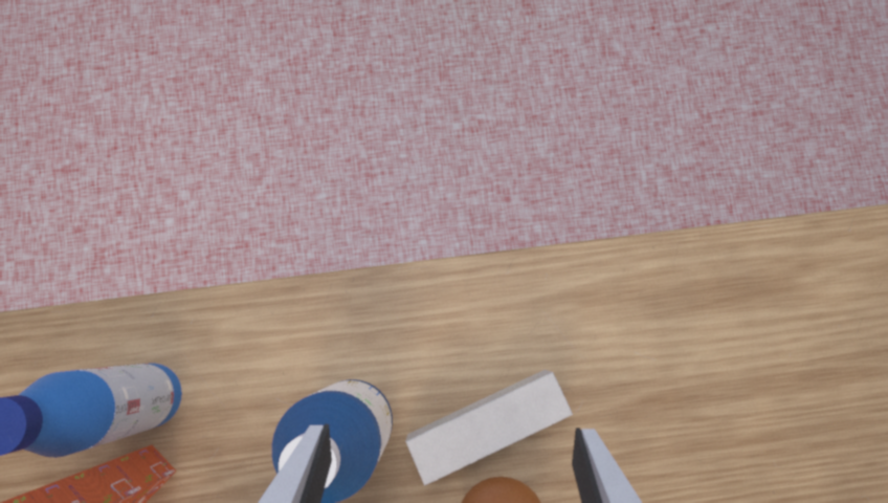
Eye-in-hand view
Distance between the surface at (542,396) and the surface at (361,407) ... 15 centimeters
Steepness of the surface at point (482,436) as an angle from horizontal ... 0°
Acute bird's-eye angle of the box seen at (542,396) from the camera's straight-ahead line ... 61°
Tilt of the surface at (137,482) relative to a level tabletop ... 90°
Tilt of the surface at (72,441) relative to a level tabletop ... 69°
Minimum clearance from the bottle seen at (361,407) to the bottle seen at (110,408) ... 11 centimeters
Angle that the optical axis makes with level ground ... 82°
